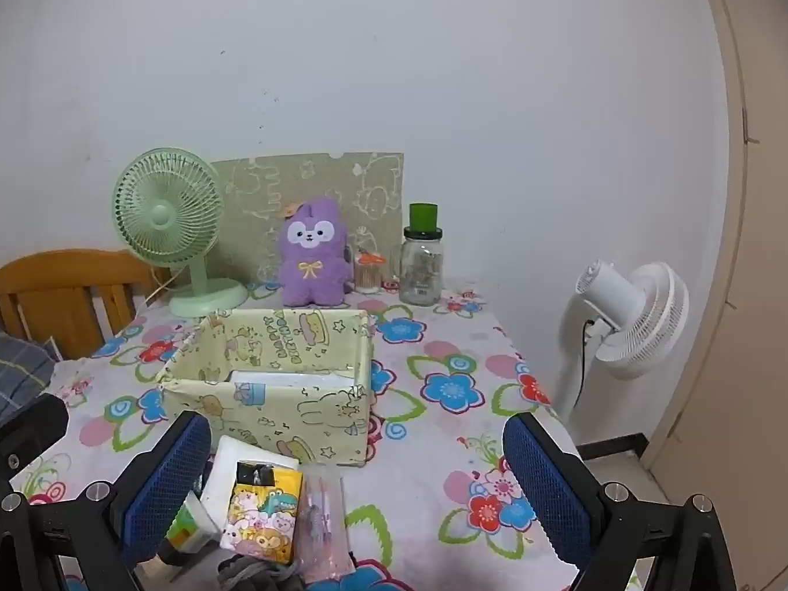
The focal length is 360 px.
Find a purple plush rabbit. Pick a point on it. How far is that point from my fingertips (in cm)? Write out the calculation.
Where the fingertips would meet: pixel (358, 412), depth: about 12.9 cm
Purple plush rabbit: pixel (315, 270), depth: about 65.4 cm
Forward = object depth - fingertip depth = 65.4 - 12.9 = 52.5 cm
Right of the fingertips: about -7.6 cm
Down from the fingertips: about -11.6 cm
Total distance = sqrt(forward^2 + right^2 + down^2) = sqrt(52.5^2 + (-7.6)^2 + (-11.6)^2) = 54.3 cm
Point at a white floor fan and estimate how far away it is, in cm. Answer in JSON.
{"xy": [640, 323], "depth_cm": 57.8}
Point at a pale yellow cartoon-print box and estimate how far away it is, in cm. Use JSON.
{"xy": [312, 424], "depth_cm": 29.7}
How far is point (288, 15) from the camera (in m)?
0.55
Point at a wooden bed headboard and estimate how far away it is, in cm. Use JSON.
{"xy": [64, 289], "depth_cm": 78.4}
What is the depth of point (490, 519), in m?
0.26
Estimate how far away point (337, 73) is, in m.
0.61
